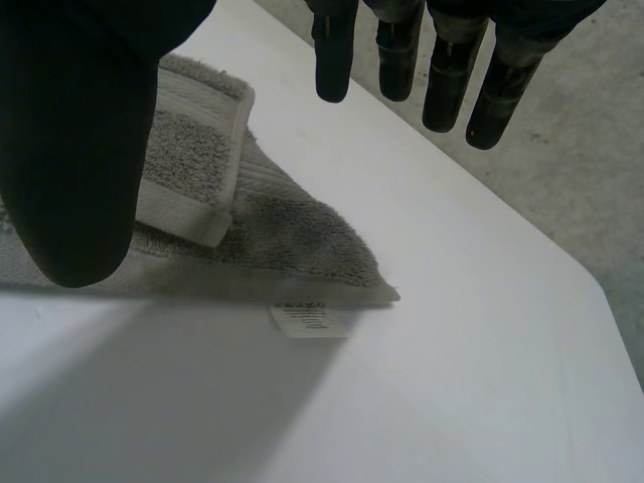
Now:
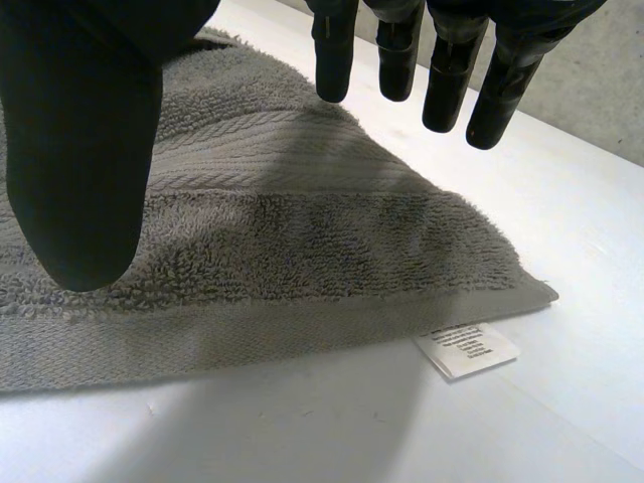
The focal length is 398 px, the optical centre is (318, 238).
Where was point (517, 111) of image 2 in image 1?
[415, 130]
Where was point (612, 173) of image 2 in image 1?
[473, 198]
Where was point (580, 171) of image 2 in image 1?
[447, 191]
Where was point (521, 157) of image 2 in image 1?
[403, 171]
